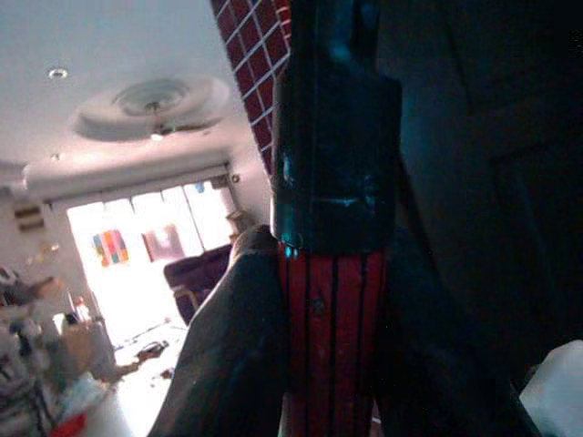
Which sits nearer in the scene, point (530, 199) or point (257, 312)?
point (257, 312)

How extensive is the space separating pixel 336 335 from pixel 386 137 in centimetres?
3.5

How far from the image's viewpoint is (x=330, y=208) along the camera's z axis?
5.9 cm

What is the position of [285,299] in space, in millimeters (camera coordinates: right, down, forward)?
(-1, 14, 65)

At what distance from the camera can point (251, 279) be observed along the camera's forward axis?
65 millimetres

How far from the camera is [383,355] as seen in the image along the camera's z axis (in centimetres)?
6.5

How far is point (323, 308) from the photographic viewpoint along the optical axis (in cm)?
6.4

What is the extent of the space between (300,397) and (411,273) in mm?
32

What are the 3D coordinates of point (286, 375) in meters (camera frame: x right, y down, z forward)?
(-0.001, 0.028, 0.066)

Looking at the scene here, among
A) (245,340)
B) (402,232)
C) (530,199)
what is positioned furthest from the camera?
(530,199)

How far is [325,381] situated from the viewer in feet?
0.223

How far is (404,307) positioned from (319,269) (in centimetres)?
1.6

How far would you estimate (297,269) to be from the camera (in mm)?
63

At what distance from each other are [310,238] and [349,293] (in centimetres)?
1.2

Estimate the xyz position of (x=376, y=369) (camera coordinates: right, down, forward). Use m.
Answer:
(0.015, 0.028, 0.068)

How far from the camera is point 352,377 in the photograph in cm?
6.8

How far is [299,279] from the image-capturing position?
63 mm

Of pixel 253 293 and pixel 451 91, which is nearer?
pixel 253 293

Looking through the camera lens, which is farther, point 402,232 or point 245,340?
point 402,232

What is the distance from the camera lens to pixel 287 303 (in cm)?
6.5

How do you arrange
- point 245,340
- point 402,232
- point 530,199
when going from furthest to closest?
point 530,199, point 402,232, point 245,340

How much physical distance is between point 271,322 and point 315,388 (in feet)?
0.067
